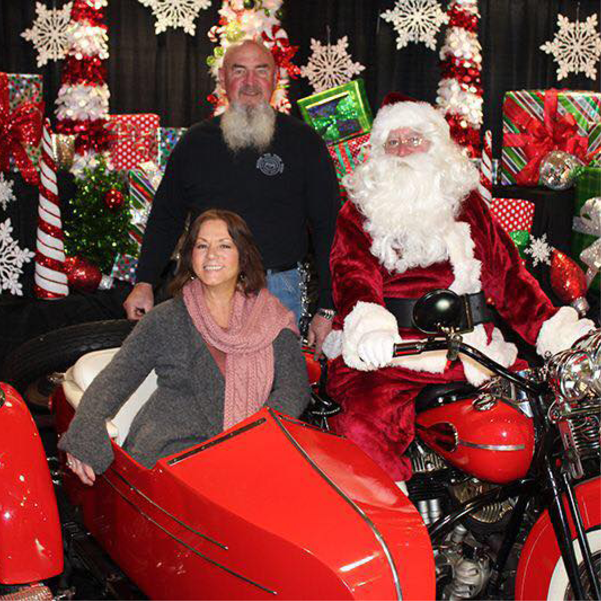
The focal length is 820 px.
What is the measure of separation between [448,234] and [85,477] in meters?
1.56

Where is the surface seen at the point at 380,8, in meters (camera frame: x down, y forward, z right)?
(-3.17, 8.95, 0.87)

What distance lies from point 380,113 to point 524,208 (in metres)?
4.33

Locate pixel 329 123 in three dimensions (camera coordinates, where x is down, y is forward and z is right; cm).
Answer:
(-153, 711, 25)

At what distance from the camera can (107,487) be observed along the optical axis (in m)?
2.66

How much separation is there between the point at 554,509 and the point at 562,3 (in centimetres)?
857

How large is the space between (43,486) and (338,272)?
1250 millimetres

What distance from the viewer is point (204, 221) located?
2850 millimetres

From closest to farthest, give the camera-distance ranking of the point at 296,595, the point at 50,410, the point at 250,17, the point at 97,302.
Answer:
the point at 296,595
the point at 50,410
the point at 97,302
the point at 250,17

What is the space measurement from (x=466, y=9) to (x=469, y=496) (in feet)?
22.3

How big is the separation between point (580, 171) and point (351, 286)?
18.5ft

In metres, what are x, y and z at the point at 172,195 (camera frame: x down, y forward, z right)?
(-0.51, 4.02, -0.63)

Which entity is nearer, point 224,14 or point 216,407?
point 216,407

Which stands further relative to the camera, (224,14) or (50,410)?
(224,14)

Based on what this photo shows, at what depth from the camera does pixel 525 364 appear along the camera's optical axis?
3.04 m

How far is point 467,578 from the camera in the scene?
260 centimetres

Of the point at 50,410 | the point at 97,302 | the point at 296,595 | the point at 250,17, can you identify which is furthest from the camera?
the point at 250,17

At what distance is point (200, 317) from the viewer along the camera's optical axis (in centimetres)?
277

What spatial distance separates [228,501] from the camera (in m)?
2.06

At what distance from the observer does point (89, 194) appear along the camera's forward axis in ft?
21.9

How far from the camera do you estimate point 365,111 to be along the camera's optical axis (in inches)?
280

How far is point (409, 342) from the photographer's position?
6.92ft

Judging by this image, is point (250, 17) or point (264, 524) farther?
point (250, 17)
